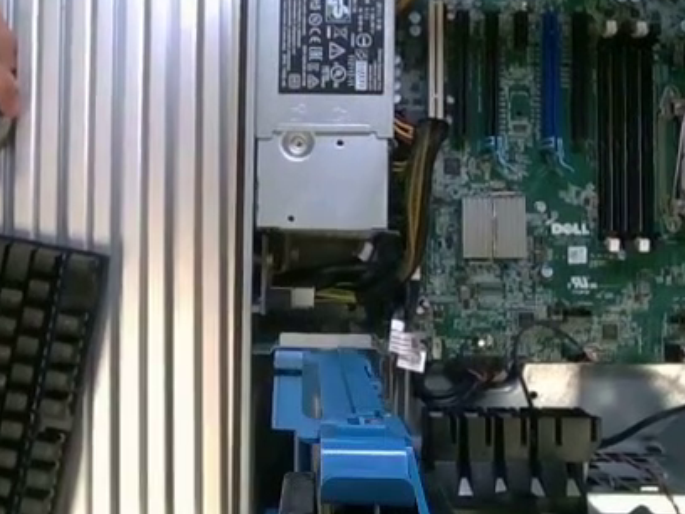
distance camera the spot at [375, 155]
12.3 inches

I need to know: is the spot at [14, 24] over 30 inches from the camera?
no

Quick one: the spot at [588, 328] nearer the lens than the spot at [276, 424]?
no

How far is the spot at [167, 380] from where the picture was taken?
18.8 inches

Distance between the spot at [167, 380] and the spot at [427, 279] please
7.9 inches

